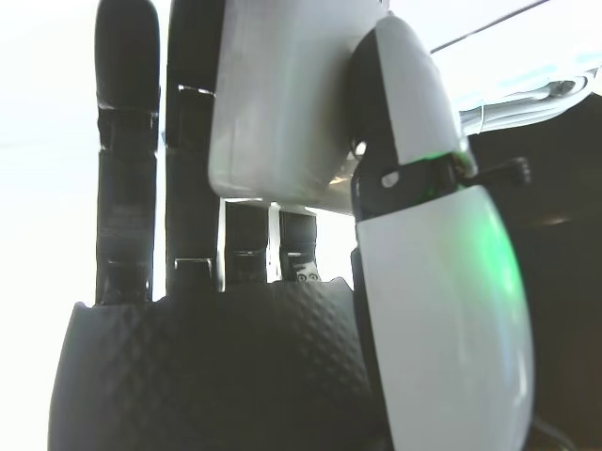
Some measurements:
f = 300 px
In this picture, how far from the camera is the surface at (538,110)?
(1) 6 inches (2) 11 inches
-> 2
In this picture, how far from the camera is the surface at (529,108)?
(1) 23 inches (2) 11 inches (3) 5 inches
-> 2
In this picture, how far from the camera is the surface at (509,108)?
(1) 5 inches (2) 11 inches
-> 2
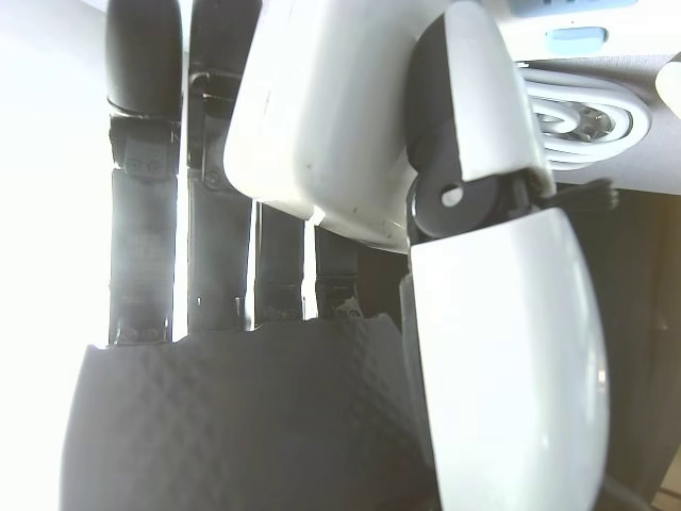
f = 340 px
In this picture, how far from the camera is the surface at (551,145)?
(1) 8 inches (2) 5 inches (3) 19 inches (4) 12 inches
-> 1
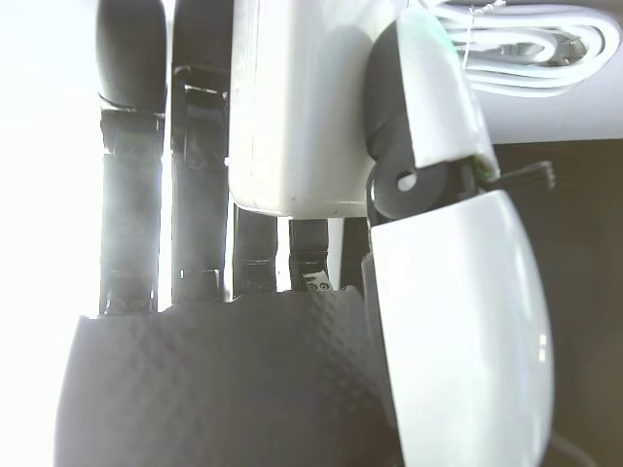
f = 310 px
In this picture, how far from the camera is the surface at (589,60)?
(1) 8 inches (2) 5 inches
-> 1
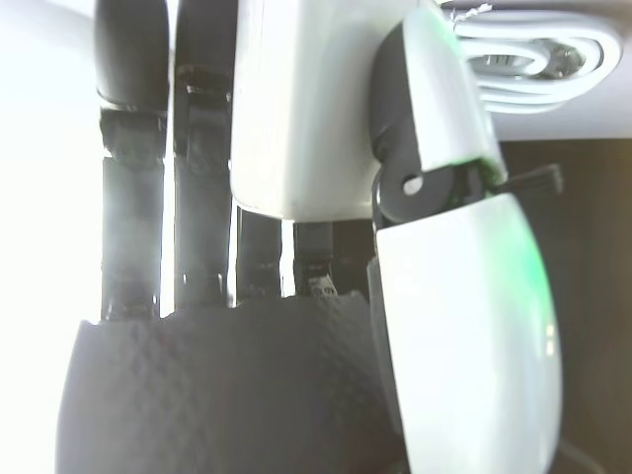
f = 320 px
In this picture, how far from the camera is the surface at (517,19)?
(1) 6 inches (2) 2 inches (3) 3 inches
-> 1
